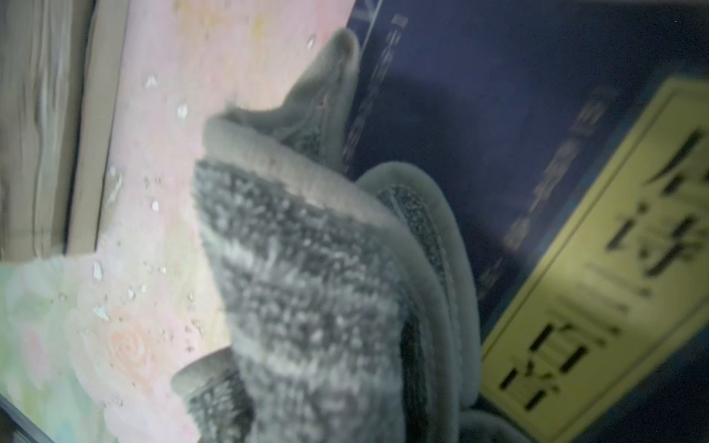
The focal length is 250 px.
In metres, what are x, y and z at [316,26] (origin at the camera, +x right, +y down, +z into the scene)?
(-0.014, -0.070, 0.094)

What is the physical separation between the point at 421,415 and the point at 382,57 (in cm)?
10.3

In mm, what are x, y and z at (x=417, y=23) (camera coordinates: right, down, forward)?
(20, -60, 79)

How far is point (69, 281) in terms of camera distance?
0.15 metres

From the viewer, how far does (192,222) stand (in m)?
0.12

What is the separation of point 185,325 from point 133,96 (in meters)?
0.11

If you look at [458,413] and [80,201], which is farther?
[80,201]

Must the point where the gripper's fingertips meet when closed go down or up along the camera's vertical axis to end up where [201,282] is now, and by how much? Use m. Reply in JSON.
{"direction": "up", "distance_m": 0.024}

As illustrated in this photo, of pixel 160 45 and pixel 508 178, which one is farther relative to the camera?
pixel 160 45

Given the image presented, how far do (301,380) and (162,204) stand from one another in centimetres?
12.2

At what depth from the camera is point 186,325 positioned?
0.13 metres

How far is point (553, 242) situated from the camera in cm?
7.4

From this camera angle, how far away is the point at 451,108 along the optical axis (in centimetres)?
8.0

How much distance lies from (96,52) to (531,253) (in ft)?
0.65

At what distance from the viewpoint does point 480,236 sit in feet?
0.28

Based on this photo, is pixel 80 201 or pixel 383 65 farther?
pixel 80 201

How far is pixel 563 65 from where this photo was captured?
68mm

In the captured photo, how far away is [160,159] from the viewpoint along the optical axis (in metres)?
0.12

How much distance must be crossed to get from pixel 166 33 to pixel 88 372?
194mm

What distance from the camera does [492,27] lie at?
0.07 metres

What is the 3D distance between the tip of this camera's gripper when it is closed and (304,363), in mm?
56

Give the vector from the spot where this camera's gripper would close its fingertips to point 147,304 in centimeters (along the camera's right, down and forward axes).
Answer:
(-11.4, -1.0, 4.1)

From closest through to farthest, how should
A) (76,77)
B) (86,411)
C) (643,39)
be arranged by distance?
(643,39) → (76,77) → (86,411)

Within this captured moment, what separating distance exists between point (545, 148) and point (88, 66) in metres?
0.19

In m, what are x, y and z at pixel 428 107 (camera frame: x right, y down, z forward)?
(0.024, -0.036, 0.081)

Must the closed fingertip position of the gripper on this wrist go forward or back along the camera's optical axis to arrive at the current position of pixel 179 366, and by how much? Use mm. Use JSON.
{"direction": "forward", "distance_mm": 40}

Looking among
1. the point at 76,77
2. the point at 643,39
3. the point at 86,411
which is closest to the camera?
the point at 643,39
